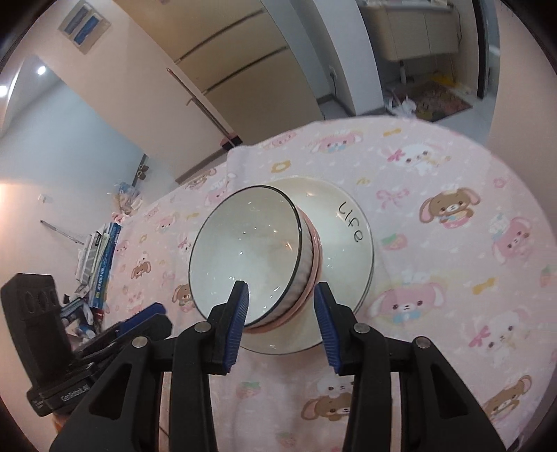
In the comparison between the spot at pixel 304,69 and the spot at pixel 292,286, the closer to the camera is the spot at pixel 292,286.
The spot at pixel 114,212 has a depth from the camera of 89.1 inches.
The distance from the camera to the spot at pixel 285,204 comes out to 6.2 inches.
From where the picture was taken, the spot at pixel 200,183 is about 17.5 inches away.
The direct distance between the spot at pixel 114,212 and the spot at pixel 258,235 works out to 119.0 inches.
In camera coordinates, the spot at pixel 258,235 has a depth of 7.3 inches.
